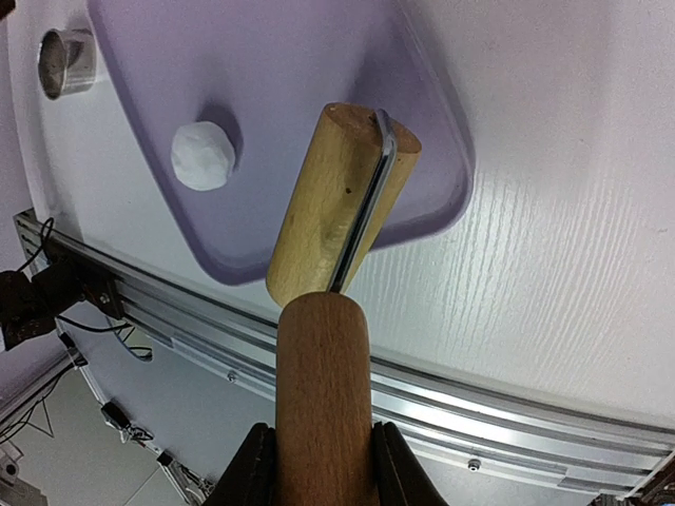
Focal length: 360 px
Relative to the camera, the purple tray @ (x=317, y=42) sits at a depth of 179 millimeters.
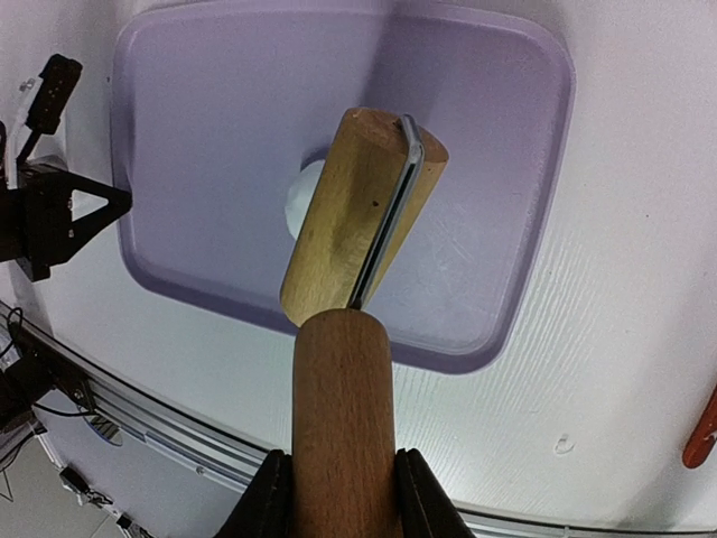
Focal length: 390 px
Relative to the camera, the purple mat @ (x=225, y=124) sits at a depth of 234 millimeters.
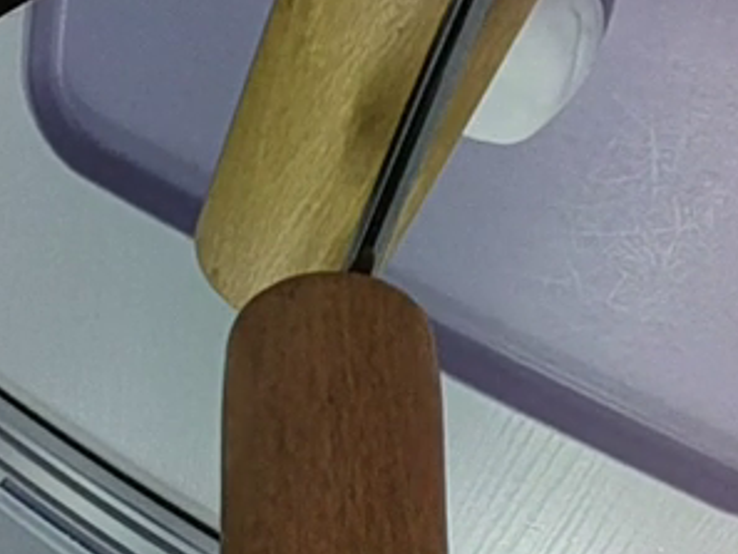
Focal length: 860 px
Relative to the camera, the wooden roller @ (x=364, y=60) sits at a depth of 125 millimeters.
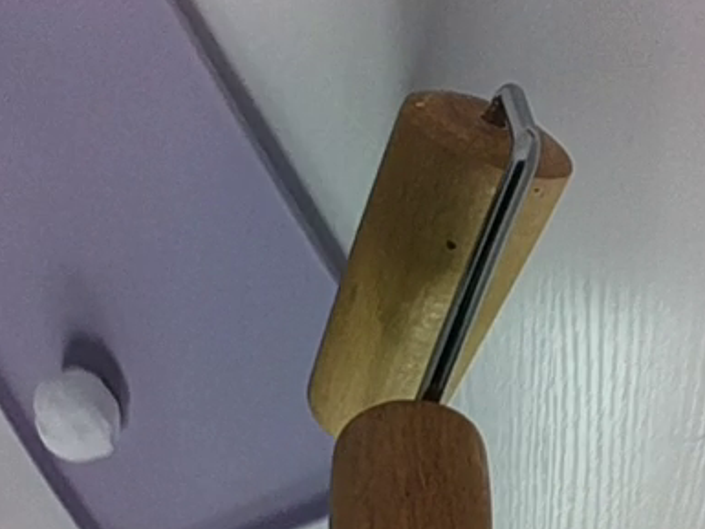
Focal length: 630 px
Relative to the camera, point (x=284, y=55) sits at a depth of 230 millimeters.
